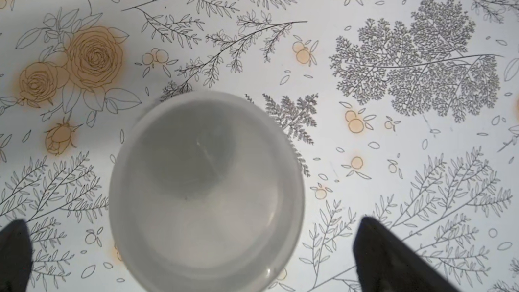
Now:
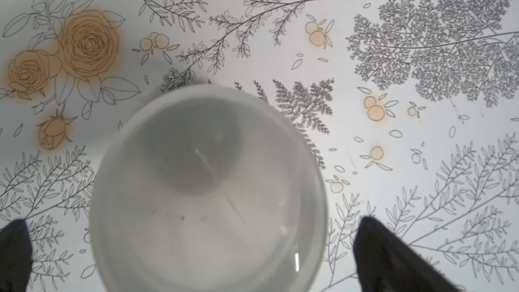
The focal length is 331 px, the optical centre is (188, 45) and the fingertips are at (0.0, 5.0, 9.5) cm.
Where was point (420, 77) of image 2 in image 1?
[395, 93]
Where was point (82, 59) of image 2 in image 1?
[88, 71]
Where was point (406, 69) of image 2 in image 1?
[383, 87]
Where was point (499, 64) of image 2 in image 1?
[465, 83]
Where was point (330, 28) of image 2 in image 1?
[315, 47]
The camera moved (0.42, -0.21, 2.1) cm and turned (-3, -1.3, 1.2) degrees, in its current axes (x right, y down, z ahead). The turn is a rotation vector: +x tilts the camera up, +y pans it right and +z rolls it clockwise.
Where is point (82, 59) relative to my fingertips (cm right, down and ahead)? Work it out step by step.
Match in image 1: (88, 71)
Lens distortion: small
Corrected for the turn = (88, 71) rotated by (3, 1.3, -1.2) degrees = (97, 55)
Disparity in x = 97 - 82 = 15 px
Pixels from centre = 97 - 188 = -91 px
Depth = (focal length · move right - pixels from centre · move ahead) / disparity = (331 · 0.42 - (-91) · 2.1) / 15 = (139.02 - (-191.1)) / 15 = 330.12 / 15 = 22.0 cm
Right of the camera = (x - centre x) · depth / focal length = (82 - 188) · 22.0 / 331 = -7.0 cm
Down from the camera = (y - centre y) · depth / focal length = (59 - 45) · 22.0 / 331 = 0.9 cm
From the fingertips = (right, down, depth) - fingertips = (-7.0, 0.9, 22.0) - (0.0, 5.0, 9.5) = (-7.0, -4.1, 12.5) cm
Would closing now pinch that exact spot? no
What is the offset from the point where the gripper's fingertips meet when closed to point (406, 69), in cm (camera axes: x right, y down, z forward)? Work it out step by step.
Match in image 1: (383, 87)
Lens distortion: small
Corrected for the turn = (383, 87) rotated by (3, 1.3, -1.2) degrees = (393, 66)
Disparity in x = 393 - 406 = -13 px
Pixels from centre = 393 - 188 = 205 px
Depth = (focal length · move right - pixels from centre · move ahead) / disparity = (331 · 0.42 - 205 · 2.1) / (-13) = (139.02 - 430.5) / (-13) = -291.48 / (-13) = 22.4 cm
Right of the camera = (x - centre x) · depth / focal length = (406 - 188) · 22.4 / 331 = 14.8 cm
Down from the camera = (y - centre y) · depth / focal length = (69 - 45) · 22.4 / 331 = 1.6 cm
From the fingertips = (right, down, depth) - fingertips = (14.8, 1.6, 22.4) - (0.0, 5.0, 9.5) = (14.8, -3.4, 12.9) cm
Would closing now pinch that exact spot? no
